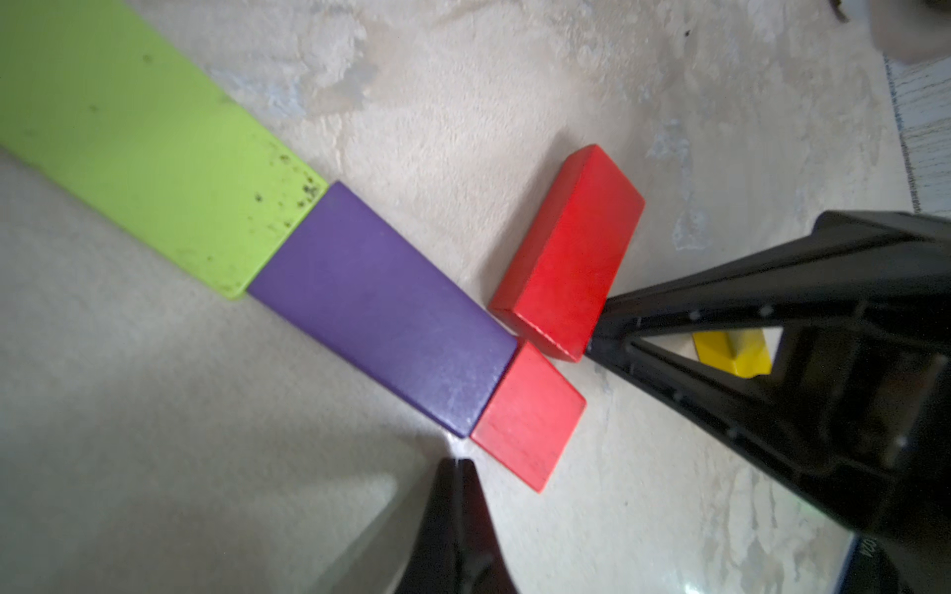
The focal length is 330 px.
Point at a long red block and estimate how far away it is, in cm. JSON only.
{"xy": [566, 253], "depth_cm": 10.2}
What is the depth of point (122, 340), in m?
0.066
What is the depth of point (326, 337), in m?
0.071
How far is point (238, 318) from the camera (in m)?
0.075
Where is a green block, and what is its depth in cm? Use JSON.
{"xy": [149, 154], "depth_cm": 6.1}
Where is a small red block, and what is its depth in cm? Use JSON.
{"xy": [528, 417], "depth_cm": 9.3}
